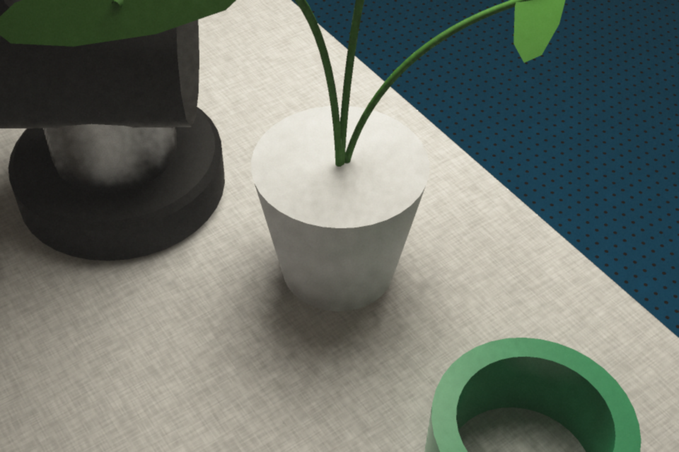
Query: Where along the depth axis is point (123, 188), counting from the camera (centimetres)?
Result: Approx. 57.2 cm.
Query: Which one is more in the foreground, point (257, 224) or point (448, 372)?
Result: Point (448, 372).
Query: How much distance separates the camera from point (566, 263) (centimetres)?
Result: Approx. 58.4 cm.
Query: How long would a straight line from point (257, 224) to point (123, 188) be (centimetres)?
Result: Approx. 8.8 cm.
Query: Identify the one closer to the camera: point (325, 94) or point (529, 389).
Result: Point (529, 389).
Query: Please tell me the depth of point (455, 36) as seen from the camera. [centimetres]
Result: Approx. 198.0 cm.
Query: If I drew a straight line from point (566, 263) to point (455, 36), how long would it be (centimetres)?
Result: Approx. 146.2 cm.
Query: How long would a straight line from point (325, 94) to point (448, 372) be (centimetres)?
Result: Approx. 29.0 cm.
